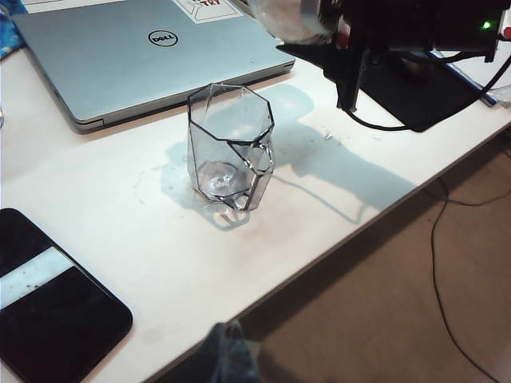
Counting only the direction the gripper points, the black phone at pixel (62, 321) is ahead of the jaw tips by 5 inches.
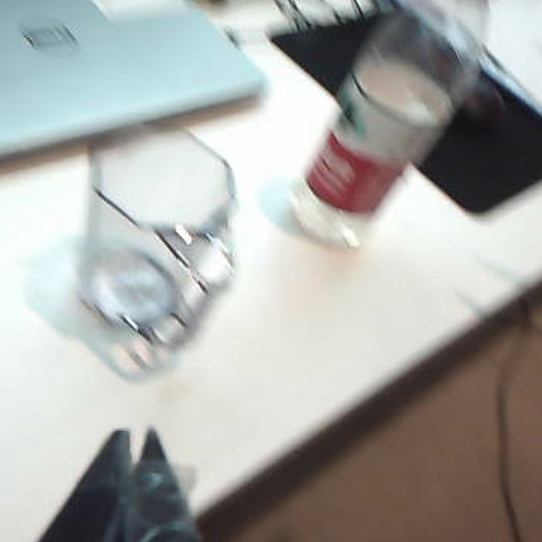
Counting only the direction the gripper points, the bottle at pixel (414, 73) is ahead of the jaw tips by 13 inches.
